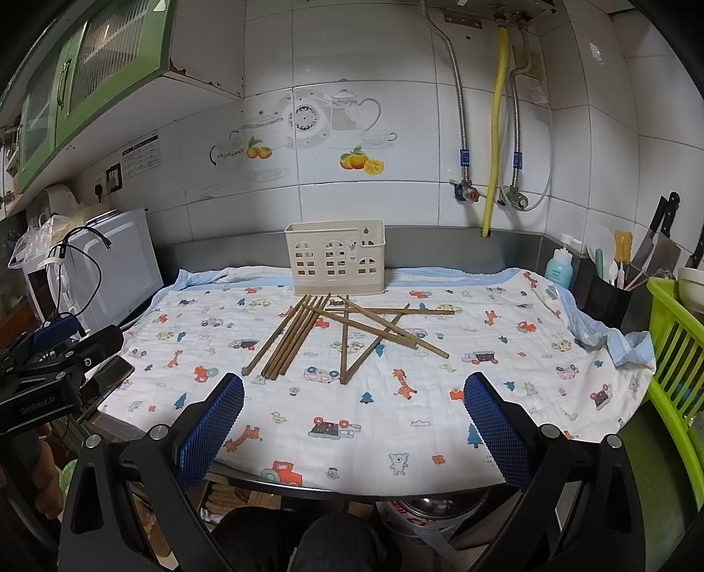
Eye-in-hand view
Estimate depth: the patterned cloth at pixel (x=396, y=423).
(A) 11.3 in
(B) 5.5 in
A
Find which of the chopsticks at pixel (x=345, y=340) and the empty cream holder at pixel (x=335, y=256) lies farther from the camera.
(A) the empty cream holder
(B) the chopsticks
A
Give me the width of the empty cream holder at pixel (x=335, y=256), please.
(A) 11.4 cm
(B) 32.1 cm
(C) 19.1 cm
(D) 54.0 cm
C
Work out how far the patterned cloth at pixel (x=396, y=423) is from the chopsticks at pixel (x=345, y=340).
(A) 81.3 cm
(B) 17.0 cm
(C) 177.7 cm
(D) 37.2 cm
B
